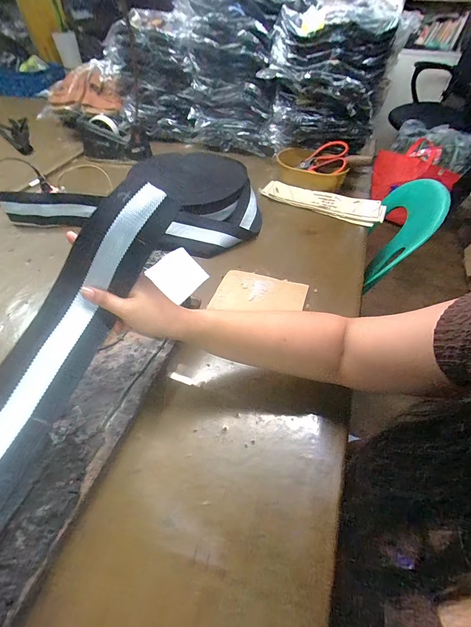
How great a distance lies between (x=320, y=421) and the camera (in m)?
0.399

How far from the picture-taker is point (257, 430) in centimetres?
39.6

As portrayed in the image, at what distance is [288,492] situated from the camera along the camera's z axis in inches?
13.91

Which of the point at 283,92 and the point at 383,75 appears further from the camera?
the point at 283,92

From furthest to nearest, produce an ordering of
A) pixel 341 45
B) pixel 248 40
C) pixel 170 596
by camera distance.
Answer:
pixel 248 40 → pixel 341 45 → pixel 170 596

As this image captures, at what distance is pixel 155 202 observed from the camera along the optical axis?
32.3 cm

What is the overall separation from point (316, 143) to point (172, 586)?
0.979 meters

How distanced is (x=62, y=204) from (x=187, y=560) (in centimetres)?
71.7

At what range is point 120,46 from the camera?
0.904m

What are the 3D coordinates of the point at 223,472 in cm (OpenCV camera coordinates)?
(-1.5, 19.4, 36.7)

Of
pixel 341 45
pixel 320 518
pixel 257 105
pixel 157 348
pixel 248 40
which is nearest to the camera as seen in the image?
pixel 320 518

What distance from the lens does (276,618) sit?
0.932 feet

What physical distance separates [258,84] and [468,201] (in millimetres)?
1642

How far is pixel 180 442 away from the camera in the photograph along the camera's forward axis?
0.385 meters

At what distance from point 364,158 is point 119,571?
91.7 centimetres

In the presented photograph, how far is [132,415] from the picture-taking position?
1.256 ft

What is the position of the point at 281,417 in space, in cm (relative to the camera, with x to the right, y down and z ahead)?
(6.3, 14.1, 40.7)

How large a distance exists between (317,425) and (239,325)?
0.170 m

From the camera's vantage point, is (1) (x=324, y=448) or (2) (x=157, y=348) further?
(2) (x=157, y=348)

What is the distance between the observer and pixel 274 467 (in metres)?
0.371

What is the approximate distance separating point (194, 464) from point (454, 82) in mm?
2643

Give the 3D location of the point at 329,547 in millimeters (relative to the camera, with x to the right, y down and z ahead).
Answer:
(99, 248, 317)

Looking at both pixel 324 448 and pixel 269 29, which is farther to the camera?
pixel 269 29
